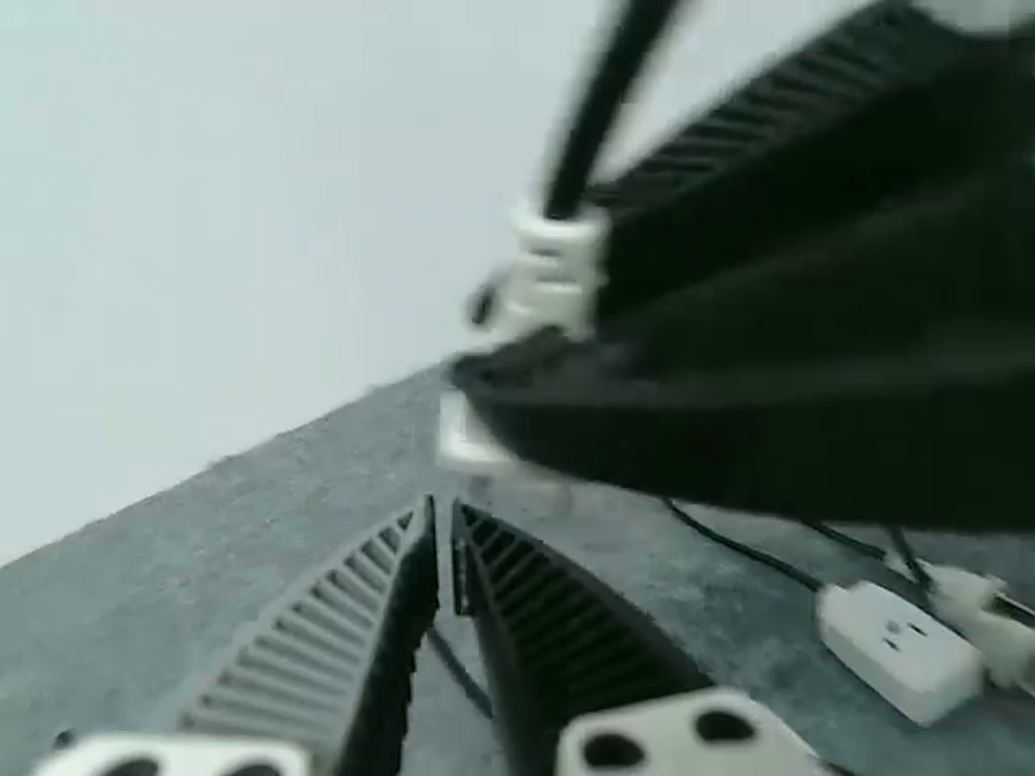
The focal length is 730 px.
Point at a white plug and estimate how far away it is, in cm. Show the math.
Position in the image: (925, 670)
Edges: (866, 683), (925, 613)
Size in pixels = sqrt((925 - 866)^2 + (683 - 613)^2) = 92 px
Physical size: about 3.4 cm
Depth = focal length * physical size / size in pixels = 730 * 3.4 / 92 = 27.0 cm
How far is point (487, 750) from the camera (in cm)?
27.6
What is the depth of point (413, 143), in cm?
50.2
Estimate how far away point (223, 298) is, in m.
0.463
